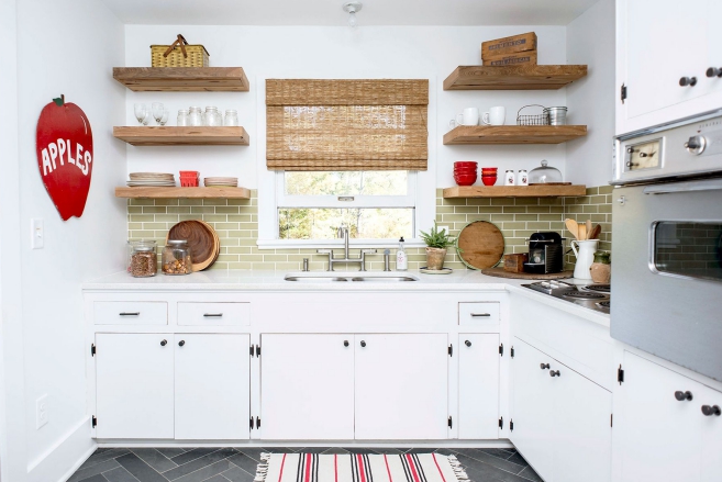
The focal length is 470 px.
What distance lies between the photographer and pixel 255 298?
2474mm

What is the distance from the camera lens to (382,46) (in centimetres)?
308

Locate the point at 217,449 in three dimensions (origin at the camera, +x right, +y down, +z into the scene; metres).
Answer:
(-0.79, 1.14, 2.53)

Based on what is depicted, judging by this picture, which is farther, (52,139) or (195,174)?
(195,174)

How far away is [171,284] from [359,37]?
6.44 feet

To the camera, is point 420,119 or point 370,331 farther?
point 420,119

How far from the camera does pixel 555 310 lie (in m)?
2.01

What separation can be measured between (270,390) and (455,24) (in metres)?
2.55

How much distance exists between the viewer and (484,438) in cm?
252

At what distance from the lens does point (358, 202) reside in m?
3.17

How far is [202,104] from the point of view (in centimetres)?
306

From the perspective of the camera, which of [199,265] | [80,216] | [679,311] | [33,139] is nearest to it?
[679,311]

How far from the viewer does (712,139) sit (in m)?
1.12

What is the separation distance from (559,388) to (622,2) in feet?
4.83

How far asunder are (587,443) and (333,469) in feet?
3.91

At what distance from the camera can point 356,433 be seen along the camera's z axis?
8.20ft

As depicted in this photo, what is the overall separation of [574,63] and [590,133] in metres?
0.51

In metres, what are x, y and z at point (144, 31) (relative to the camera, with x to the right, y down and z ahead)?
(-1.42, -1.37, 3.03)

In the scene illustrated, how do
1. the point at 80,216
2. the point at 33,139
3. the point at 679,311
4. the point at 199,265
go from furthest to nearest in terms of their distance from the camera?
1. the point at 199,265
2. the point at 80,216
3. the point at 33,139
4. the point at 679,311

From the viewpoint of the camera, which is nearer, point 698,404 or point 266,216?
point 698,404

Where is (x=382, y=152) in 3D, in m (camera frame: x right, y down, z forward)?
(0.14, -0.59, 3.07)

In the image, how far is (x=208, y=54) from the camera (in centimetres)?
293

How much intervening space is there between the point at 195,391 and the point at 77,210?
1.14m
